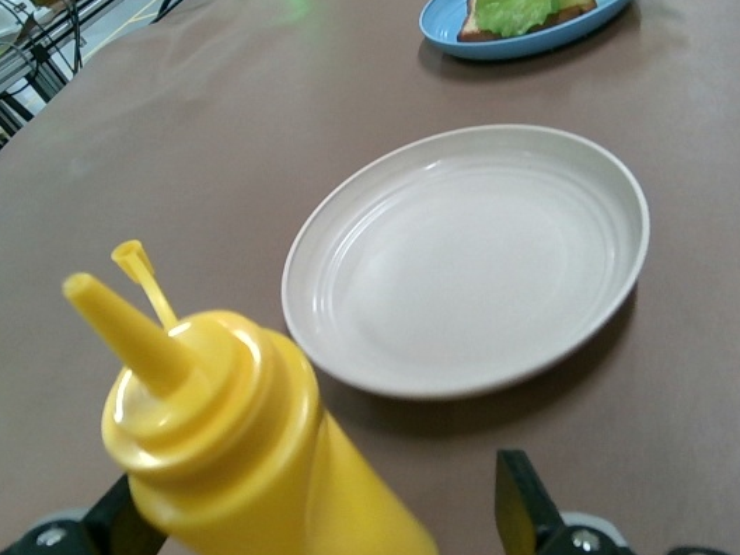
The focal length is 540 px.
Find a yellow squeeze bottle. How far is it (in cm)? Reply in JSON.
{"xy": [236, 457], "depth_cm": 10.7}
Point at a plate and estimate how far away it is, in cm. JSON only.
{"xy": [473, 254], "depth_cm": 31.1}
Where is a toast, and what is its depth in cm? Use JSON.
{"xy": [473, 32], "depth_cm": 47.4}
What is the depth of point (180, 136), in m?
0.58
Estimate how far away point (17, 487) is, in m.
0.31
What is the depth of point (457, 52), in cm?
46.6
